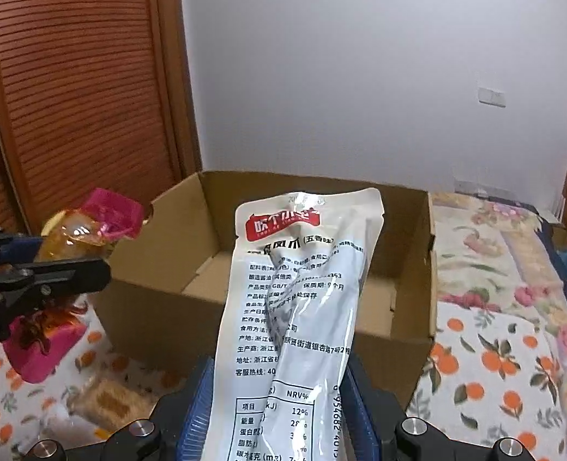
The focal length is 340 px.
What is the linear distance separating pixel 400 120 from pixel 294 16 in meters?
0.920

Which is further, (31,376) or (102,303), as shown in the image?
(102,303)

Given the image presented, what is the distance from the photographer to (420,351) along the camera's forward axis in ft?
0.570

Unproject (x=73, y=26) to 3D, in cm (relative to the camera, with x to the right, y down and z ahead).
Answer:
(-62.6, -65.8, 73.9)

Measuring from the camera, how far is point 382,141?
6.596 ft

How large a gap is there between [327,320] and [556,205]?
2.391 metres

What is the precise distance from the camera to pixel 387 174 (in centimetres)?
210.6

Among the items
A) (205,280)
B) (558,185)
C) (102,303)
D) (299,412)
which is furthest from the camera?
(558,185)

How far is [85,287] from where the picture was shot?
0.152 metres

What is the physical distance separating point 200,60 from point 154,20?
1103mm

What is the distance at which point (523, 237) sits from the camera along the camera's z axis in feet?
3.376

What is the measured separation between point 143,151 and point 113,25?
506mm

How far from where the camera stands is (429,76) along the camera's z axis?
5.597ft

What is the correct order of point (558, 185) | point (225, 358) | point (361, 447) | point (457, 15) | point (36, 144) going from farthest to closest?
point (558, 185), point (457, 15), point (36, 144), point (225, 358), point (361, 447)

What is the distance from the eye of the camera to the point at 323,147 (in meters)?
2.161

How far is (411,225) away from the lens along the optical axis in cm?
38.3

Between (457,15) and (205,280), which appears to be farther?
(457,15)

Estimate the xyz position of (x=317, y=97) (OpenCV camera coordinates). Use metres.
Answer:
(0.215, -0.847, 2.003)

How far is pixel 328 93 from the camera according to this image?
6.465 feet

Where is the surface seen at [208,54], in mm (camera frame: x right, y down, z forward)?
(-500, -1233, 2054)

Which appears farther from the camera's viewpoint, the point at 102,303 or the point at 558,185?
the point at 558,185

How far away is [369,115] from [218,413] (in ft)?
6.856
